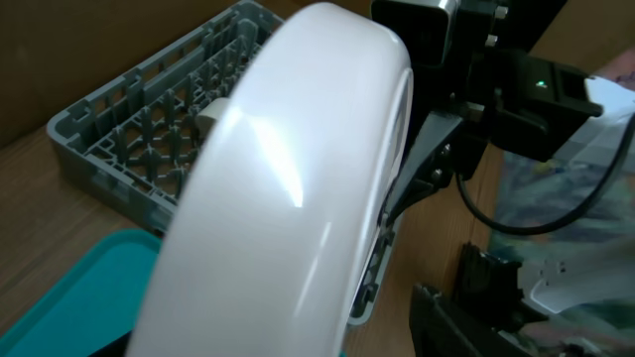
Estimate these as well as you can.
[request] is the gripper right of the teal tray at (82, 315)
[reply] Yep.
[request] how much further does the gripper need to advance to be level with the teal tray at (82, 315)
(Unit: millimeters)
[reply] Approx. 213mm.
